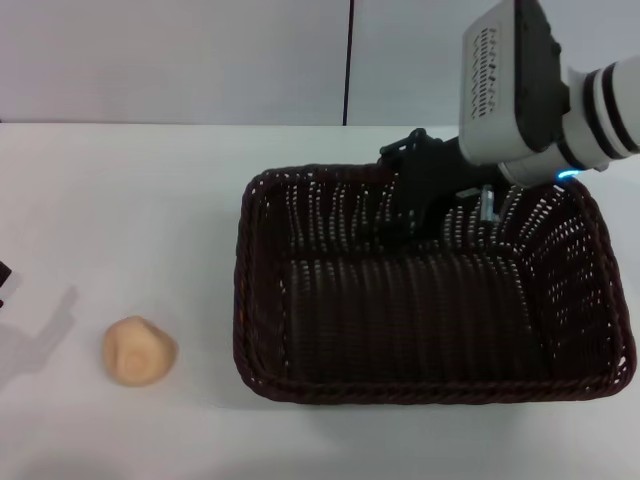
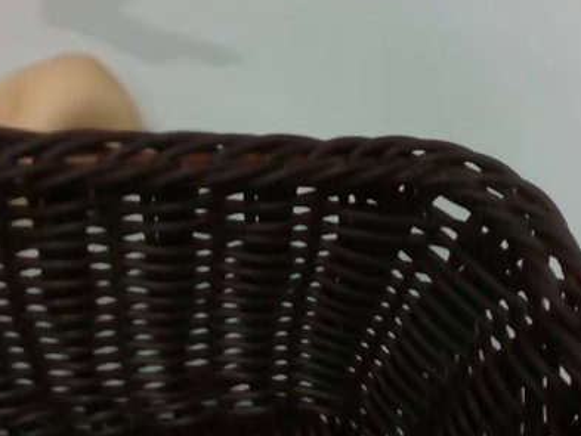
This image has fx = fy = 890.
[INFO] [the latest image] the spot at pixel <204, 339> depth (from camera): 24.4 centimeters
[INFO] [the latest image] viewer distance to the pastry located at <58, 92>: 30.9 centimeters
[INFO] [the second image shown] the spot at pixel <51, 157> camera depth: 19.1 centimeters
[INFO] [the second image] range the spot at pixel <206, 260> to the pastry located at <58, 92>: 12.0 centimeters
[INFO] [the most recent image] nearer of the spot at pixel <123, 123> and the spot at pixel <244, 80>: the spot at pixel <123, 123>
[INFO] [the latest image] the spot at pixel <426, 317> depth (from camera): 23.1 centimeters
